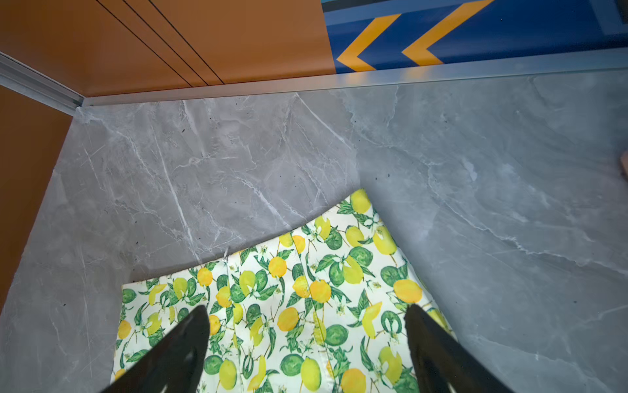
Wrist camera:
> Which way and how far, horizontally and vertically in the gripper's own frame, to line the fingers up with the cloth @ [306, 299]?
Move 0.2cm to the left and 11.2cm down.
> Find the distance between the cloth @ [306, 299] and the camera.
Its depth is about 23.4cm.
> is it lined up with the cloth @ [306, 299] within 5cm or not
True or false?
False.
